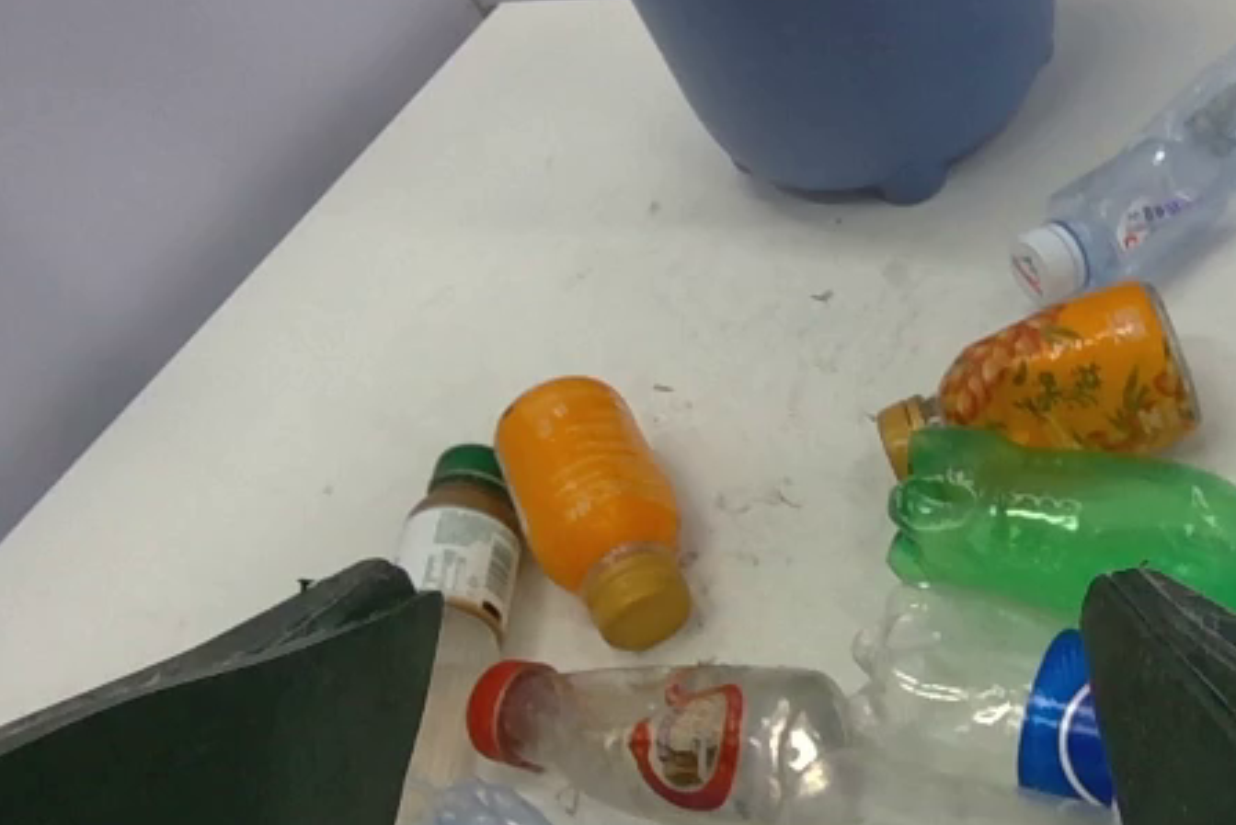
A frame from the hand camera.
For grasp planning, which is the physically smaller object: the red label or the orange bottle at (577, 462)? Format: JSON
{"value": "red label"}

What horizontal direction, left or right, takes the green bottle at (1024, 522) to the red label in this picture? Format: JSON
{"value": "left"}

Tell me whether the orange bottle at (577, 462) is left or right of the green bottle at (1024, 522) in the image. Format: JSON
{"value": "left"}

